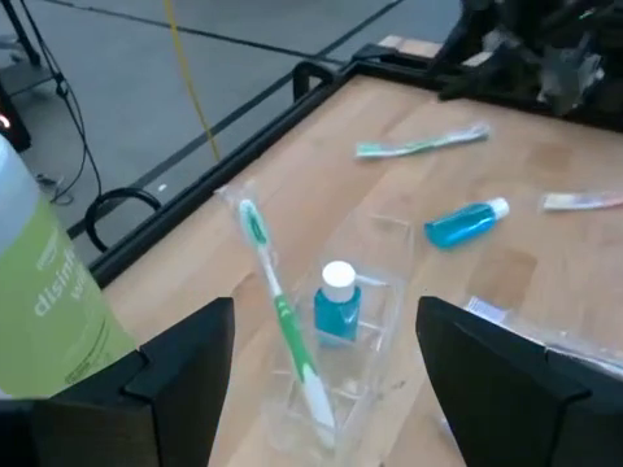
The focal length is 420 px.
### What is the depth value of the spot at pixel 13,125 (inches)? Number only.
82.7

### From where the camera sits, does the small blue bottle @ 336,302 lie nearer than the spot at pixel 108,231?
Yes.

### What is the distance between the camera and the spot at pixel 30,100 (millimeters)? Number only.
2521

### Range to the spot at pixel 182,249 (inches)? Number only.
17.3

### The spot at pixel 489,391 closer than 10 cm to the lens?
Yes.

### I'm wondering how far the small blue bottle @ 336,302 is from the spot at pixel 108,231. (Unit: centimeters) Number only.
150.5

